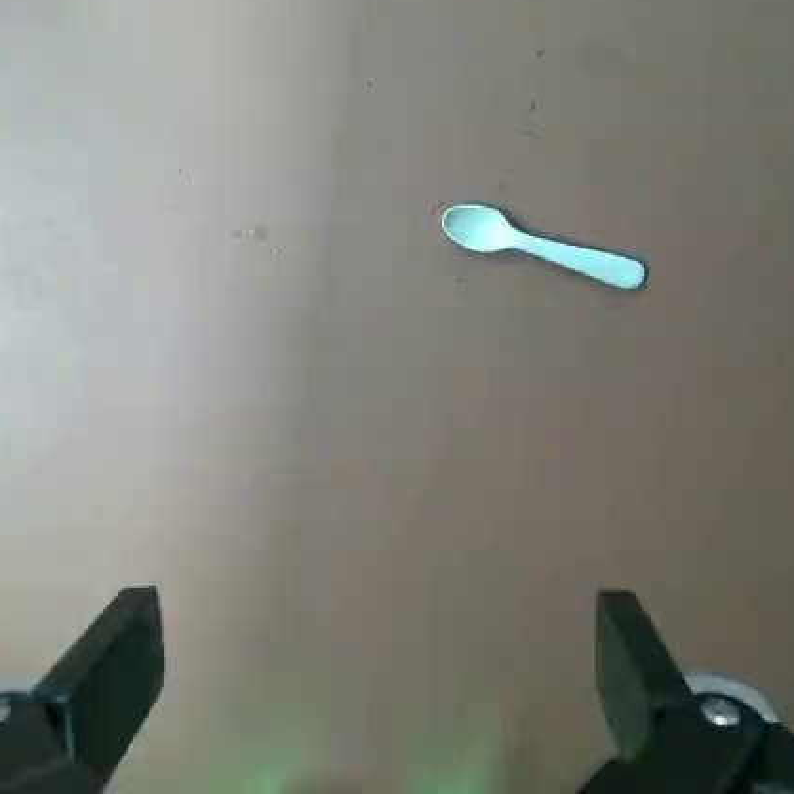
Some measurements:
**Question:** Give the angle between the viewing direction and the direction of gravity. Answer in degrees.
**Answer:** 18°

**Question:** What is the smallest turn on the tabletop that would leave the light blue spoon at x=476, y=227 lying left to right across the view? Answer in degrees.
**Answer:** 14°

